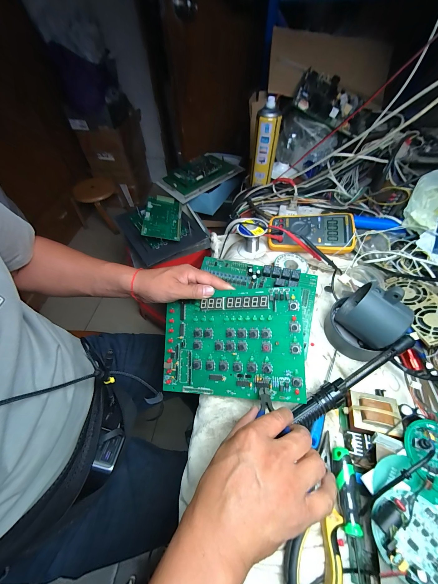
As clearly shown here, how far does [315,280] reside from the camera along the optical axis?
0.429 meters

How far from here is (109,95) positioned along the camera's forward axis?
1.185 metres

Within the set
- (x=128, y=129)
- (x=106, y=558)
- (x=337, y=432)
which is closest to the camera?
(x=337, y=432)

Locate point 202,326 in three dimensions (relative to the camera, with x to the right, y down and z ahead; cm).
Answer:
(-2.6, 5.5, 36.8)

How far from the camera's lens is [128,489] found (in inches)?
15.16

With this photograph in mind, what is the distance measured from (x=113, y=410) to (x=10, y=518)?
0.154 meters

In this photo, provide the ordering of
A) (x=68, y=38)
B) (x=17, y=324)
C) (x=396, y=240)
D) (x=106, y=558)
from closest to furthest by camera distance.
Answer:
1. (x=17, y=324)
2. (x=106, y=558)
3. (x=396, y=240)
4. (x=68, y=38)

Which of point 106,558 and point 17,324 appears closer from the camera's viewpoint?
point 17,324

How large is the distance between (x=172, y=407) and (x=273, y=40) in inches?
54.86

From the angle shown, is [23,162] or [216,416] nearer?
[216,416]

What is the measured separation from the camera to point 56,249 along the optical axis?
1.238ft

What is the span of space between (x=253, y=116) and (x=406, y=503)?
89.4 cm

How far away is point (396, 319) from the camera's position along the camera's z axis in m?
0.325

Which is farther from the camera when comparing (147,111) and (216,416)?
(147,111)

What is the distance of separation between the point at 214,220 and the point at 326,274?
613 mm

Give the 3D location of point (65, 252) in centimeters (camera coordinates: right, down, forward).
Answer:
(-25.4, -6.5, 37.7)

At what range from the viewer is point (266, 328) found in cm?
33.5

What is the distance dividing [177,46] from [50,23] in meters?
0.660

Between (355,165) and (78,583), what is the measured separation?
152.1cm

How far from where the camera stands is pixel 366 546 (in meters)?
0.249

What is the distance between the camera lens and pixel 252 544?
179mm

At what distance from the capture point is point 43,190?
1294 mm

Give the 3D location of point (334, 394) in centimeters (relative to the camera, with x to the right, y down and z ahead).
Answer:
(15.5, 13.8, 30.7)
